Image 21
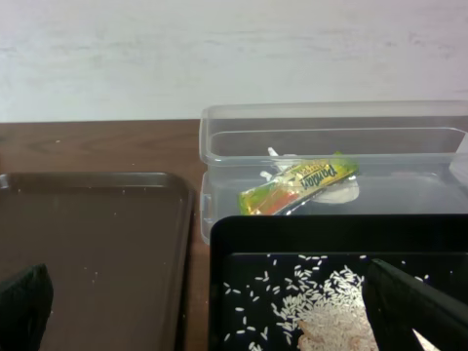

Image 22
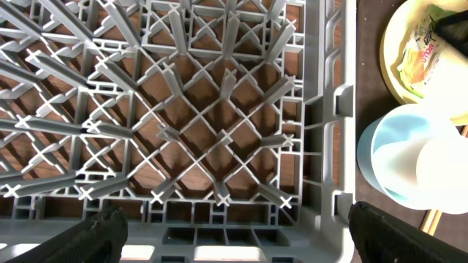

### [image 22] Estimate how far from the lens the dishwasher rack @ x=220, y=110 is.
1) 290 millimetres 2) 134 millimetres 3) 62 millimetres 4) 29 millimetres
1) 290 millimetres

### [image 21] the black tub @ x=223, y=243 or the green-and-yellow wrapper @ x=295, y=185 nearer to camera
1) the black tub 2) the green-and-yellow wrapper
1) the black tub

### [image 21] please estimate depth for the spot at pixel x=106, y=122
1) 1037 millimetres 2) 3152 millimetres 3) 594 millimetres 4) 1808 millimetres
3) 594 millimetres

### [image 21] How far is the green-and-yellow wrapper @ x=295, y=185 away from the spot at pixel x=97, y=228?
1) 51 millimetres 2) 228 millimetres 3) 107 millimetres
2) 228 millimetres

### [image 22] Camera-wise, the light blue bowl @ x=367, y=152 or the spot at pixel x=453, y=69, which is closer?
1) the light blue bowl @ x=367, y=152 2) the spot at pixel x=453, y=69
1) the light blue bowl @ x=367, y=152

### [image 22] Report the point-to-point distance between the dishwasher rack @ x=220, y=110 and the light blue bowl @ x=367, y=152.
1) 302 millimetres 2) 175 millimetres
2) 175 millimetres

